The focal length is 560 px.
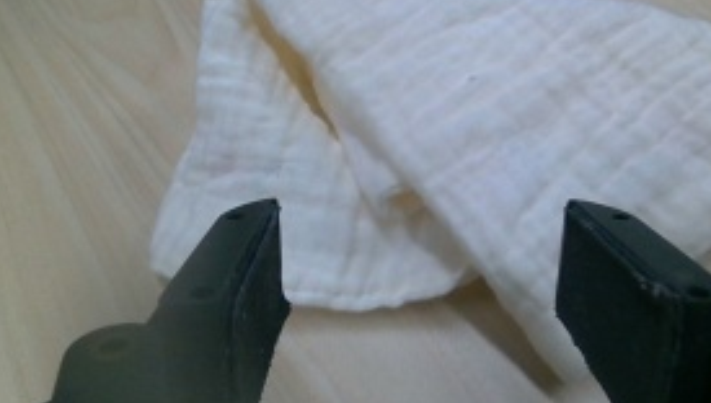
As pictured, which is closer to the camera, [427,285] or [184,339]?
[184,339]

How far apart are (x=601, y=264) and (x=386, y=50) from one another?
0.101 m

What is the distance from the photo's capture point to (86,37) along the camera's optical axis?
0.888 feet

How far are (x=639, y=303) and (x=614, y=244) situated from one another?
0.47 inches

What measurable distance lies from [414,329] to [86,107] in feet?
0.572

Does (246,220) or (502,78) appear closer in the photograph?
(246,220)

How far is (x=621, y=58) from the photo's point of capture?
0.154 metres

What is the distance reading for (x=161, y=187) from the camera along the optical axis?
0.210m

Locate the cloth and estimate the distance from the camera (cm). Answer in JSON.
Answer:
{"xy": [497, 117], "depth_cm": 15.0}

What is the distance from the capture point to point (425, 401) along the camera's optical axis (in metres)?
0.150

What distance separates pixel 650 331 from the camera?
7.4 centimetres

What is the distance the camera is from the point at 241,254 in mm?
82

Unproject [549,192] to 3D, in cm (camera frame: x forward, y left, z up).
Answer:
(14.1, -4.9, 0.2)

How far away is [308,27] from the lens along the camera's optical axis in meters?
0.173

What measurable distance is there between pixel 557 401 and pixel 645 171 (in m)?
0.063

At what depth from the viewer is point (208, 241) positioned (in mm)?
87

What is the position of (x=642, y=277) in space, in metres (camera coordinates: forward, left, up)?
(0.075, -0.039, -0.010)

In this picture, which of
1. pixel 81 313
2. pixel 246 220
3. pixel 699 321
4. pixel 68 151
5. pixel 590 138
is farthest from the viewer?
pixel 68 151
